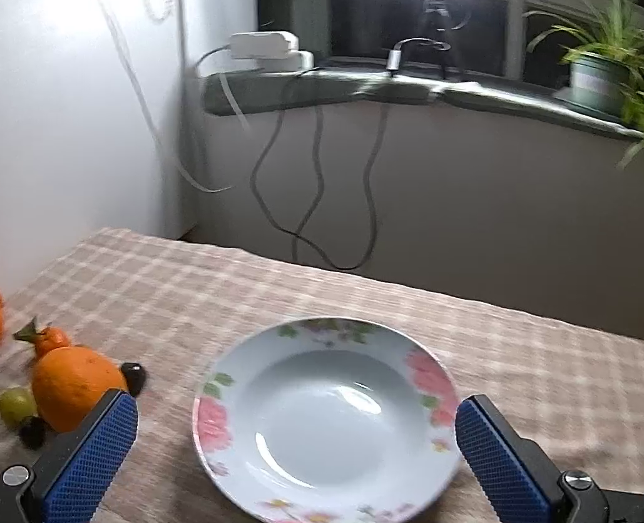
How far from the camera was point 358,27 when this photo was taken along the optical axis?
4.007ft

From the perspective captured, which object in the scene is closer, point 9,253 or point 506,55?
point 9,253

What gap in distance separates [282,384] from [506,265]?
523 millimetres

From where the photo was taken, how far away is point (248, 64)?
0.68m

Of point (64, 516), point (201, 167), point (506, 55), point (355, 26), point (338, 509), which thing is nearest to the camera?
point (64, 516)

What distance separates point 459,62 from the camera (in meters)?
0.62

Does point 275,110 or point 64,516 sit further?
point 275,110

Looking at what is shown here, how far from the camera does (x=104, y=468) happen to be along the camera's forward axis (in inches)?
3.02

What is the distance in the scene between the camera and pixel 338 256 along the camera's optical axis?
0.74 meters

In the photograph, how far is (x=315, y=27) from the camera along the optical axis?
121.6cm

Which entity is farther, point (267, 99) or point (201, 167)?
point (201, 167)

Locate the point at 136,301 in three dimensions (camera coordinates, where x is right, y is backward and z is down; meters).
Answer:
(-0.198, -0.376, 0.041)

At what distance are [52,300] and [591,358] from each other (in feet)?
1.94

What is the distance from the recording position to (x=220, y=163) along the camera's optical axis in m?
0.73

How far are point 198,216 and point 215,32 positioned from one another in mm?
416

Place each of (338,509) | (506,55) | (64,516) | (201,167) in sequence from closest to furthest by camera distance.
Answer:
(64,516) → (338,509) → (201,167) → (506,55)

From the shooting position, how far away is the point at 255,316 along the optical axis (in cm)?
36.3

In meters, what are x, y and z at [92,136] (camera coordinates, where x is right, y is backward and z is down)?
(-0.349, -0.496, -0.199)

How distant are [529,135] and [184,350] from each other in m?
0.57

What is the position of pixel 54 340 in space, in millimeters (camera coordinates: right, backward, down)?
(-239, -280, 68)

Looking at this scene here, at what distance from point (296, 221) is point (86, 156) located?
395 mm

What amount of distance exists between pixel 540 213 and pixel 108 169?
719 mm

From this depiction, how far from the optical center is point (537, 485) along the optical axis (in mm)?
62
